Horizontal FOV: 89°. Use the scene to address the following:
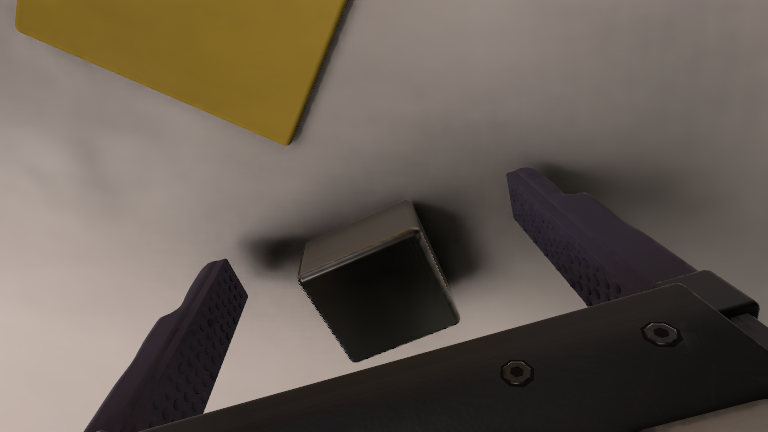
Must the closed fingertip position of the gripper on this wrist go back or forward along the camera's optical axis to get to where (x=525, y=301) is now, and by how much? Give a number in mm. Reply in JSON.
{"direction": "forward", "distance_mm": 38}

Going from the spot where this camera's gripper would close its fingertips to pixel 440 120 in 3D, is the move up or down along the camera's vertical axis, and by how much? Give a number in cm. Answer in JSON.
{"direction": "up", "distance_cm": 4.5}

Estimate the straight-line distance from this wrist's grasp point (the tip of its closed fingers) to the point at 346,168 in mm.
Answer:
29

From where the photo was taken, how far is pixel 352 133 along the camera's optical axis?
0.485 feet

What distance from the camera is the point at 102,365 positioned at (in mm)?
188

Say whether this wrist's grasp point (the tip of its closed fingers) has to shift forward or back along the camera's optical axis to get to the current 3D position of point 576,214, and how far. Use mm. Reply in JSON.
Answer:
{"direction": "back", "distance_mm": 46}

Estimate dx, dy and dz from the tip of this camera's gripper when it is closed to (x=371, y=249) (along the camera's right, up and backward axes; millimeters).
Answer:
(1, -4, 13)

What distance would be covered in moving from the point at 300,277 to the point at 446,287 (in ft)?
0.183

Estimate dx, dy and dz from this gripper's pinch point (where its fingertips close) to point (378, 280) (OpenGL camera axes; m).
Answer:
(0.003, -0.016, 0.008)

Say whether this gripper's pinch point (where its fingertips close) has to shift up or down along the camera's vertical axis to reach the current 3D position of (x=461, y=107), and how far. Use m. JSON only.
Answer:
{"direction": "up", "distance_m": 0.049}

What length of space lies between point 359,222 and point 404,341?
0.171 ft

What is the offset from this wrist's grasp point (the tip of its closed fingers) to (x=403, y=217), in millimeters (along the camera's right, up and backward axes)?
(13, 8, 6)

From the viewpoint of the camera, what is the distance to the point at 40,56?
0.129m

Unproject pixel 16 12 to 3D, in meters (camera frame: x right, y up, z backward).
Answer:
(-0.113, 0.062, -0.119)

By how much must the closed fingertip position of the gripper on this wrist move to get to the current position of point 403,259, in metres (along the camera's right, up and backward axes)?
(0.012, -0.007, 0.011)

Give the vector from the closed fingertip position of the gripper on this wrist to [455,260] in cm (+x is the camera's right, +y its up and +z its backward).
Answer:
(3.8, -1.2, -2.5)

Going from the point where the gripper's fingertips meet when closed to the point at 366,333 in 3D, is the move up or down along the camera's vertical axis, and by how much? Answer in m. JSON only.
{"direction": "down", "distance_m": 0.039}

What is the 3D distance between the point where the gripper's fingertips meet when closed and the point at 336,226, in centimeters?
2.0

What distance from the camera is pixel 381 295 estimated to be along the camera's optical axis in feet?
0.485

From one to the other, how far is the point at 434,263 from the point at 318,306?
0.047m
